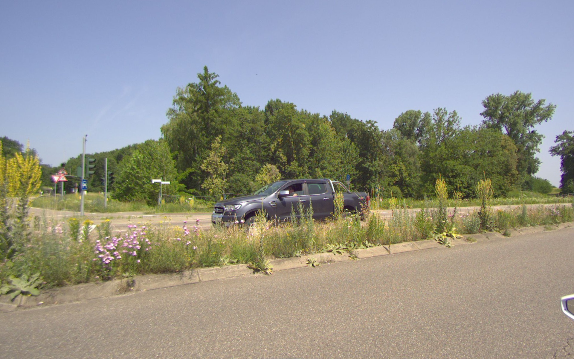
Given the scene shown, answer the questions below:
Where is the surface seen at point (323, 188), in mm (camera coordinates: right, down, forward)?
(1101, 206, 9443)

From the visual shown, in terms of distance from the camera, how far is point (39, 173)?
14.7 feet

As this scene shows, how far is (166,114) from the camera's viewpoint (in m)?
57.4

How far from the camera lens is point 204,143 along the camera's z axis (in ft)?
156

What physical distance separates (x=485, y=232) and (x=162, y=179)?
28523mm

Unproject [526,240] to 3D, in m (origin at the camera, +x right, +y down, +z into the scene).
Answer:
(6.48, 1.53, 8.04)

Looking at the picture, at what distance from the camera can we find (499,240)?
801 centimetres

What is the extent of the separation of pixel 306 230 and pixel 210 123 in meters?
45.8

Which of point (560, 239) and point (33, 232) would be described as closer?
point (33, 232)

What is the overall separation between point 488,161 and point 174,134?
201ft

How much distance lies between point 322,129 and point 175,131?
2783 cm

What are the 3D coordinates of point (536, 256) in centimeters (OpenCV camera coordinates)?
(520, 152, 620)

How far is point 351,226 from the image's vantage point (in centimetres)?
600

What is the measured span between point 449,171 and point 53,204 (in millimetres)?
56862

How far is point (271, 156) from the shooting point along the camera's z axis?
73919 millimetres

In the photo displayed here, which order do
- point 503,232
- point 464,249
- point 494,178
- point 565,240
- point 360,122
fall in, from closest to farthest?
point 464,249 < point 565,240 < point 503,232 < point 494,178 < point 360,122

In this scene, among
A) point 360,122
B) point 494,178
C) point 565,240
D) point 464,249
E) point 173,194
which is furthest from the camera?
point 360,122

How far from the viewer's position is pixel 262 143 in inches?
2804

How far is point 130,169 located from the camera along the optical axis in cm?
3323

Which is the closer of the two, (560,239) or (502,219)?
(560,239)

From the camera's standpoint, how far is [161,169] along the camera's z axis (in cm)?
3307

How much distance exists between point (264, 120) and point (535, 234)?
6887cm
